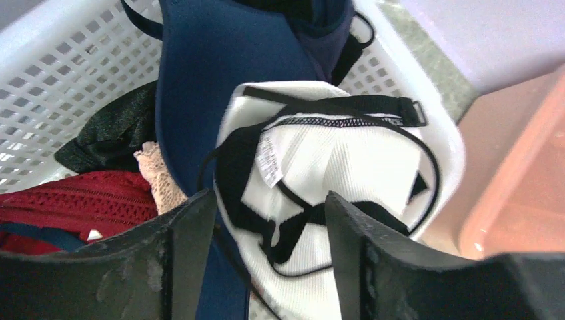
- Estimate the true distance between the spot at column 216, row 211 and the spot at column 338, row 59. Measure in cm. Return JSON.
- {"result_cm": 14.7}
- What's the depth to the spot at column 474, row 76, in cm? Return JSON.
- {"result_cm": 34.7}
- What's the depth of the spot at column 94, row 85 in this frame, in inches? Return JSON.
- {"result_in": 8.1}
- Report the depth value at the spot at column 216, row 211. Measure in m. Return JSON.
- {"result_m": 0.152}
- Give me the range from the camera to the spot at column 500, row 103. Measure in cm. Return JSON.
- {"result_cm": 30.1}
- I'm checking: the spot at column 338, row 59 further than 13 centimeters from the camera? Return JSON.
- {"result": true}
